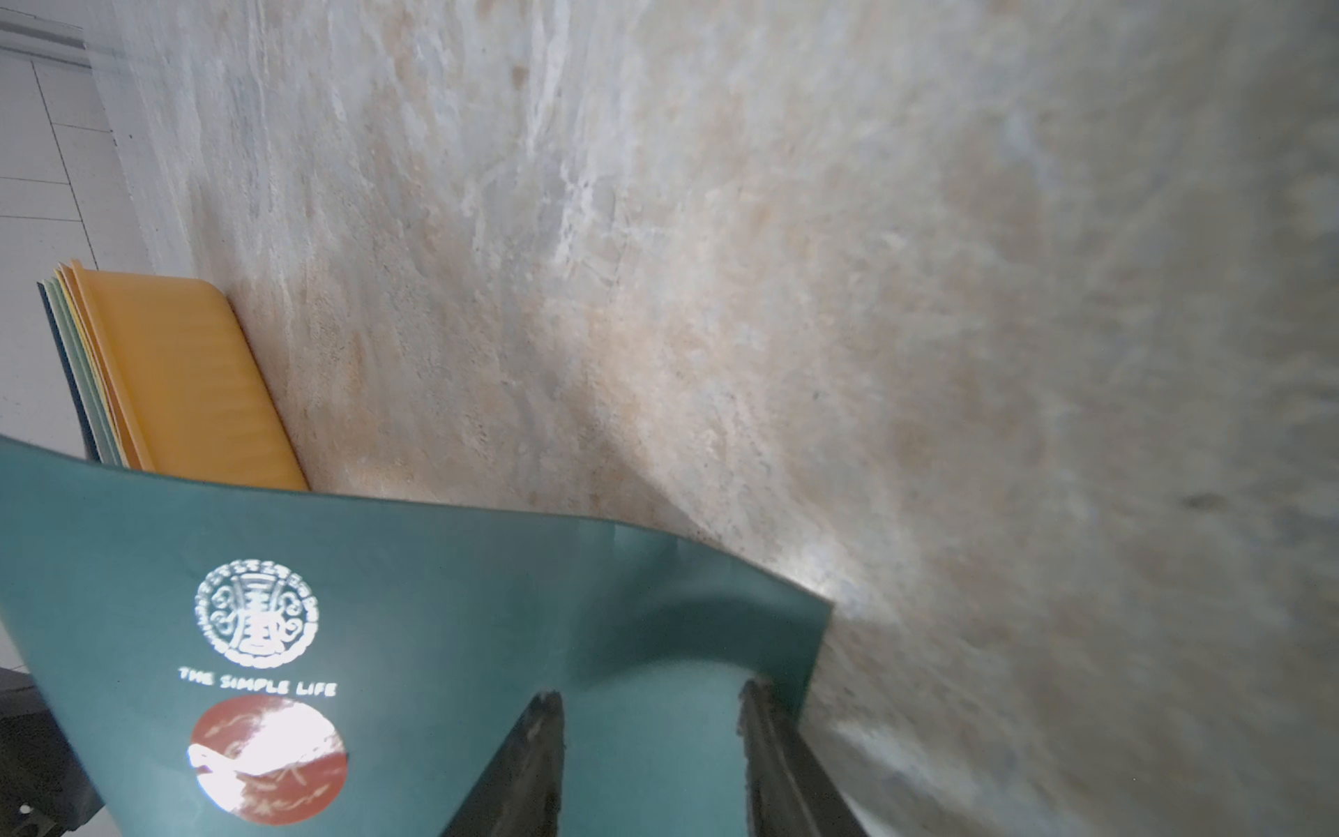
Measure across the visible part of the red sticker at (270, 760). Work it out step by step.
Actual size ≈ 4.2 cm
Edge pixels: (192, 736), (344, 783)
Size in pixels = √((344 - 192)² + (783 - 736)²) = 159 px
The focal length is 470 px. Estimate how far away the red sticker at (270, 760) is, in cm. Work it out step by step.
Distance from the camera = focal length × actual size / size in pixels = 470 × 4.2 / 159 = 12.4 cm
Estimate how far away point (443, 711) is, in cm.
12.0
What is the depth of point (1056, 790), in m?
0.07
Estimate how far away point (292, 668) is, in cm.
11.9
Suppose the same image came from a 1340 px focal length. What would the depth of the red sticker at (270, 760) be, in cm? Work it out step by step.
Distance from the camera = focal length × actual size / size in pixels = 1340 × 4.2 / 159 = 35.4 cm
